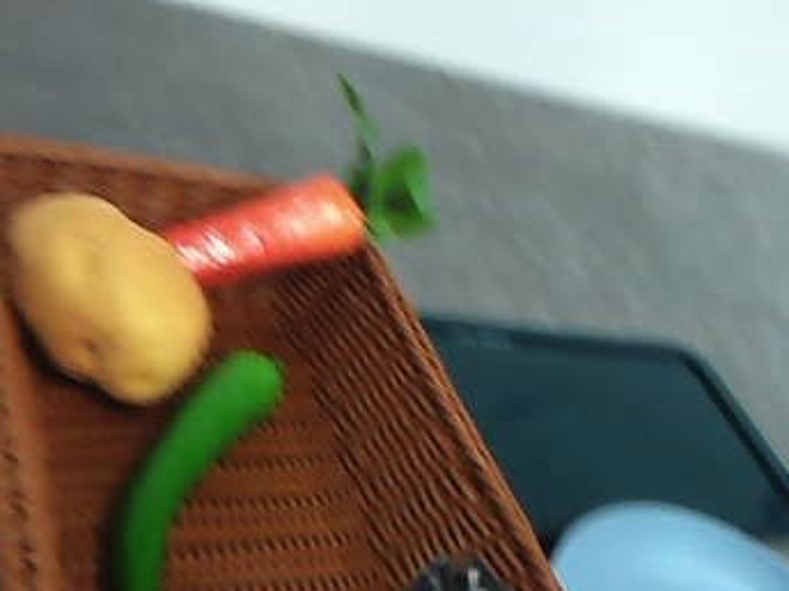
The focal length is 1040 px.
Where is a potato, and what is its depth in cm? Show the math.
Position in the image: (106, 294)
Edge pixels: (17, 209), (187, 379)
Apparent span = √((187 − 17)² + (379 − 209)²) = 240 px
True span ≈ 9.1 cm
Depth = focal length × true span ÷ apparent span = 1040 × 9.1 ÷ 240 = 39.4 cm
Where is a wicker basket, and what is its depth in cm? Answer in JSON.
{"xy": [372, 477], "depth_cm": 45.4}
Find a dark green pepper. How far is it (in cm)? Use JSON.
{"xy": [239, 395], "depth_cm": 42.2}
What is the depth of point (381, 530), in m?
0.440
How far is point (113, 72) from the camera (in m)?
0.640
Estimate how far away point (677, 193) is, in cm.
93.1
